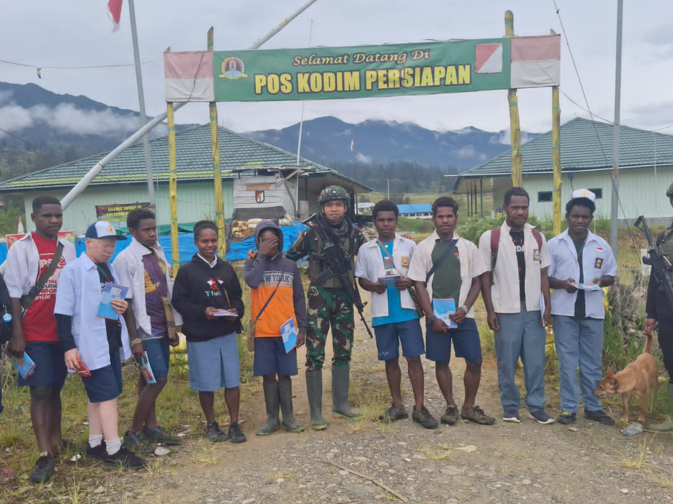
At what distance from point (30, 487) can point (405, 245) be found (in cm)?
307

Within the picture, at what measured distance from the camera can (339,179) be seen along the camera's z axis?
62.0ft

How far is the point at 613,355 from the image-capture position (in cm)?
581

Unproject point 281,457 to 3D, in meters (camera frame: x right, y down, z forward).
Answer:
(-0.38, 1.41, 3.91)

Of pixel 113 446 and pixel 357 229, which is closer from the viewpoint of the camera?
pixel 113 446

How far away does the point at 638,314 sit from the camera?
6.24m

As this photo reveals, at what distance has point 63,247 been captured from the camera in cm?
385

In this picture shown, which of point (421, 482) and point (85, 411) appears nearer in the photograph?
point (421, 482)

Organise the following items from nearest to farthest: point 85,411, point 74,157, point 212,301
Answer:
point 212,301 → point 85,411 → point 74,157

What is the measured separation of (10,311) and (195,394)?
7.44 feet

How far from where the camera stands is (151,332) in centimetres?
413

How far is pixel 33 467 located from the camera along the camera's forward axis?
381 centimetres

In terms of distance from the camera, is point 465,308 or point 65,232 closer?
point 465,308

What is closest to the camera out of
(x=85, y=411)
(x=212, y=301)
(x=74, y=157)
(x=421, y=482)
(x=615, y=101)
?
(x=421, y=482)

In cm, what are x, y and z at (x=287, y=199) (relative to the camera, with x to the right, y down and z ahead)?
(-136, -145, 1570)

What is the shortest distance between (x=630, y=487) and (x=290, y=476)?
2.06 metres

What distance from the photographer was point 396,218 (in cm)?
464

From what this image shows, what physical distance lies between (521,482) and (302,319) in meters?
1.86

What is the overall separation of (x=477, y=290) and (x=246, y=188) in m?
11.6

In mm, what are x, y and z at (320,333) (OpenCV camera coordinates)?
(-128, 635, 4466)

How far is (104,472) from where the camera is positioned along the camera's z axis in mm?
3769

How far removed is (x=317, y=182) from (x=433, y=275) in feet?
49.5

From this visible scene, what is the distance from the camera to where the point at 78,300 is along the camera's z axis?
364 cm
